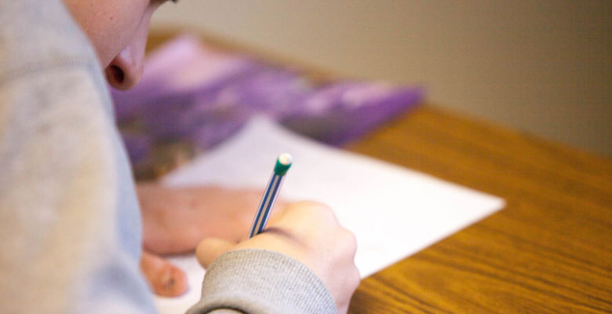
(1) From this photo, how wide is the pencil?
Solution: 0.3 inches
(2) Checking: how far is the pencil from my camera right now?
[1] 42.7 inches [2] 21.5 inches [3] 85.0 inches
Solution: 2
